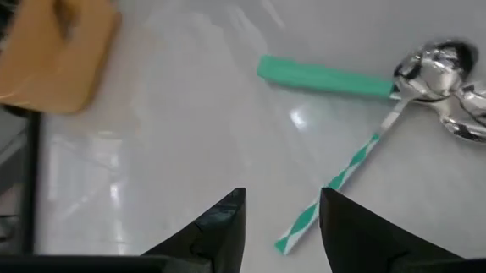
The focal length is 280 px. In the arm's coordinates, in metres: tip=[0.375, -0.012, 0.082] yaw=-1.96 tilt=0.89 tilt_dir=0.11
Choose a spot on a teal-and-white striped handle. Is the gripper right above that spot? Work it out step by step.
Teal-and-white striped handle: at (306, 218)
Spot straight below the gripper: (340, 227)
Offset right in the image ≈ -0.020 m
Offset up in the image ≈ 0.008 m
Image right, in the arm's axes = (cos(yaw), sin(yaw)) = (cos(-1.96), sin(-1.96)) = (-0.379, -0.925)
Image up, in the arm's axes = (-sin(yaw), cos(yaw)) = (0.925, -0.379)
Move = offset right × image right + offset up × image up = -0.020 × (-0.379, -0.925) + 0.008 × (0.925, -0.379) = (0.015, 0.015) m
Goal = tip + move = (0.375, -0.012) + (0.015, 0.015) = (0.390, 0.003) m
Distance to move = √(0.015² + 0.015²) = 0.021 m
Lined up (within 0.02 m)? 0.021 ≥ 0.02, so no
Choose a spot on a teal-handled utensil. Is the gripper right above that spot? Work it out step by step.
Teal-handled utensil: at (289, 73)
Spot straight below the gripper: (340, 227)
Offset right in the image ≈ -0.021 m
Offset up in the image ≈ 0.116 m
Image right, in the arm's axes = (cos(yaw), sin(yaw)) = (cos(-1.96), sin(-1.96)) = (-0.379, -0.925)
Image up, in the arm's axes = (-sin(yaw), cos(yaw)) = (0.925, -0.379)
Move = offset right × image right + offset up × image up = -0.021 × (-0.379, -0.925) + 0.116 × (0.925, -0.379) = (0.115, -0.025) m
Goal = tip + move = (0.375, -0.012) + (0.115, -0.025) = (0.490, -0.037) m
Distance to move = √(0.115² + (-0.025)²) = 0.118 m
Lined up (within 0.02 m)? 0.118 ≥ 0.02, so no
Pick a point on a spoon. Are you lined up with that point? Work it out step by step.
Spoon: at (483, 112)
Spot straight below the gripper: (340, 227)
Offset right in the image ≈ 0.085 m
Offset up in the image ≈ 0.051 m
Image right, in the arm's axes = (cos(yaw), sin(yaw)) = (cos(-1.96), sin(-1.96)) = (-0.379, -0.925)
Image up, in the arm's axes = (-sin(yaw), cos(yaw)) = (0.925, -0.379)
Move = offset right × image right + offset up × image up = 0.085 × (-0.379, -0.925) + 0.051 × (0.925, -0.379) = (0.015, -0.098) m
Goal = tip + move = (0.375, -0.012) + (0.015, -0.098) = (0.390, -0.110) m
Distance to move = √(0.015² + (-0.098)²) = 0.099 m
Lined up (within 0.02 m)? 0.099 ≥ 0.02, so no
